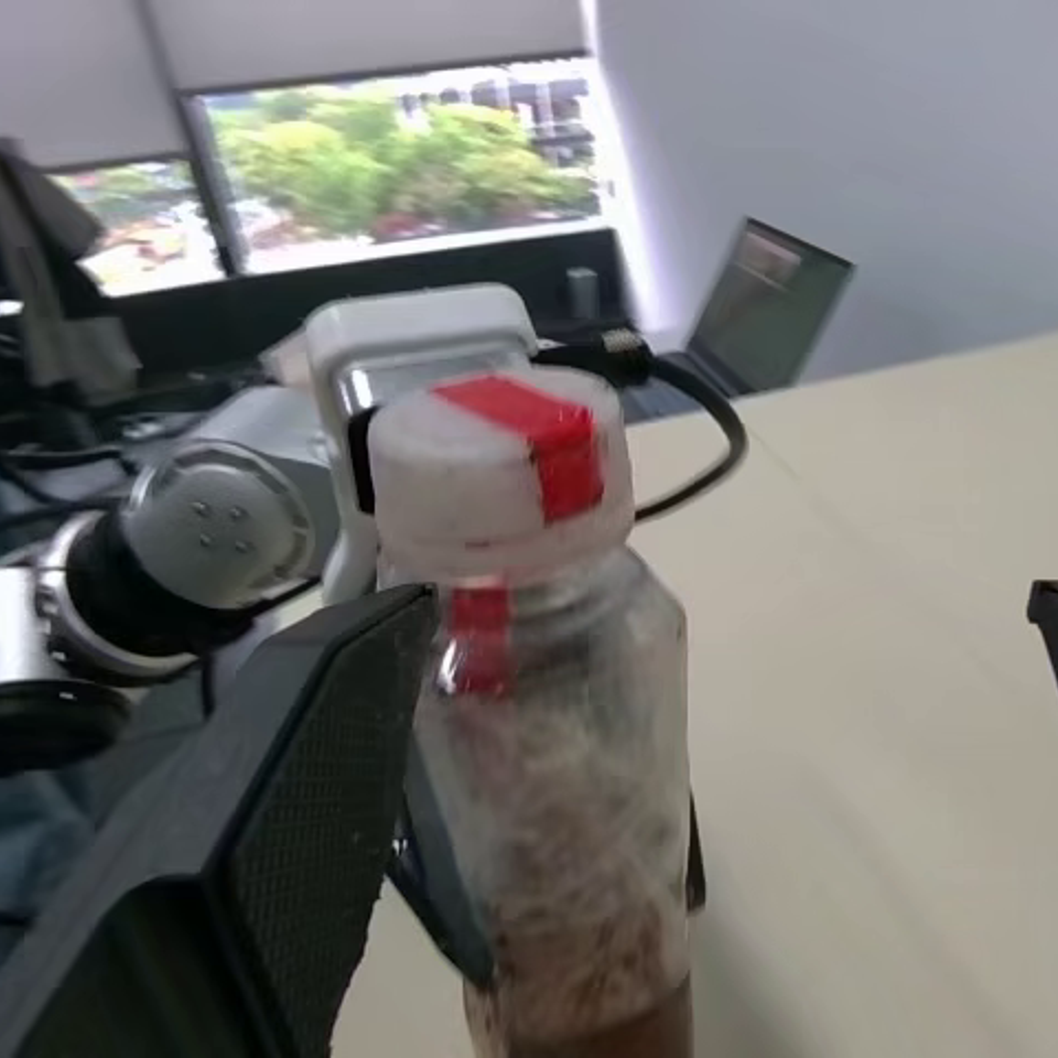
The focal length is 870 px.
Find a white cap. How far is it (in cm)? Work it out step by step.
Location: (499, 472)
Edge pixels: (375, 490), (629, 462)
Span in the image = sqrt((629 - 375)^2 + (490 - 462)^2) = 256 px
Actual span: about 3.6 cm
Depth = focal length * actual span / span in the image = 870 * 3.6 / 256 = 12.2 cm
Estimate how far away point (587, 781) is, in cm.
13.4
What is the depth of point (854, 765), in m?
0.410
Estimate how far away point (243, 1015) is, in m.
0.063
